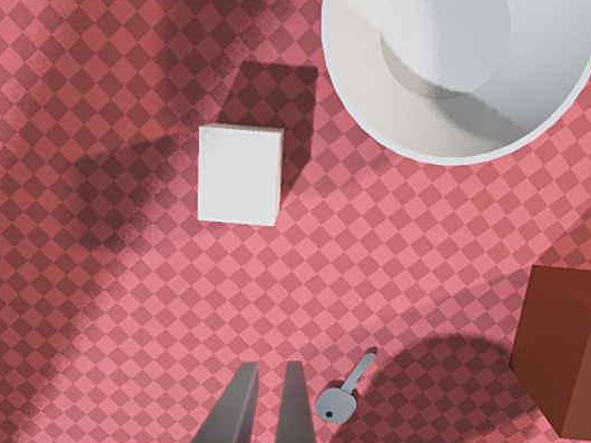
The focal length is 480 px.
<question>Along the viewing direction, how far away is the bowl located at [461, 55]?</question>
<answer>20.6 centimeters.</answer>
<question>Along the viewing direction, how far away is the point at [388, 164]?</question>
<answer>22.3 centimeters.</answer>
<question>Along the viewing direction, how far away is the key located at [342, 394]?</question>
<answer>25.1 centimeters.</answer>
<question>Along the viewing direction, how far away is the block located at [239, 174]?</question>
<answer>19.8 centimeters.</answer>
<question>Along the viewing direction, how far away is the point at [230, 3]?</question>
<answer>21.0 centimeters.</answer>
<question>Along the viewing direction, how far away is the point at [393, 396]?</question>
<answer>25.4 centimeters.</answer>
